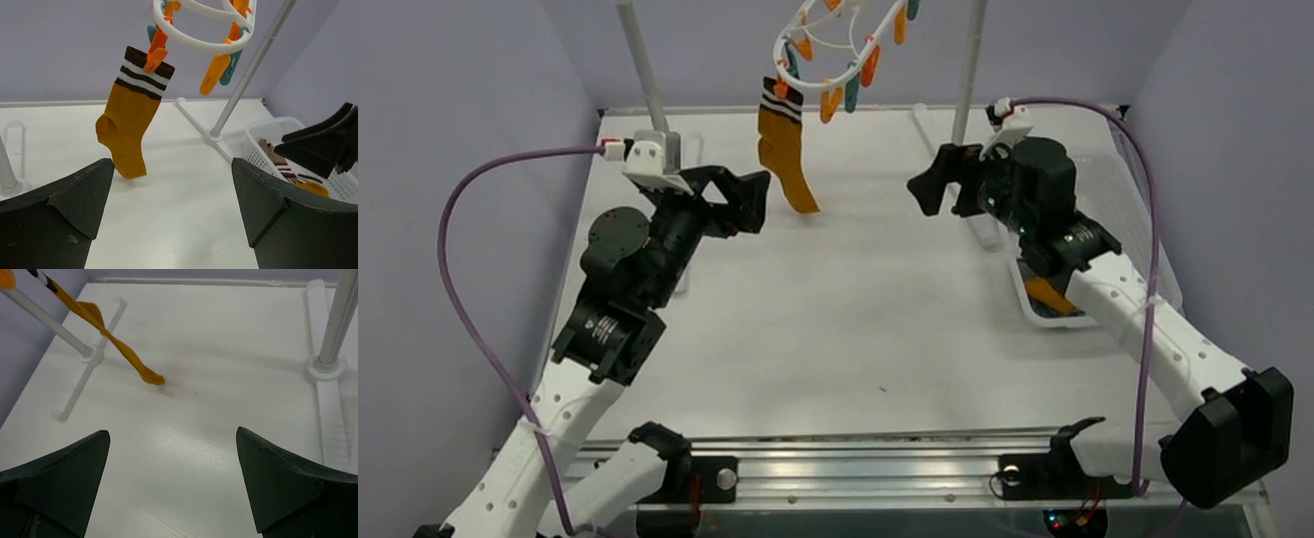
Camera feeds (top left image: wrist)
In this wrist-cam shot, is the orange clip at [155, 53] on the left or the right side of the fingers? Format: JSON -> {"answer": "left"}
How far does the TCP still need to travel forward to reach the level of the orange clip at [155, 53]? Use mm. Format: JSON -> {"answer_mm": 161}
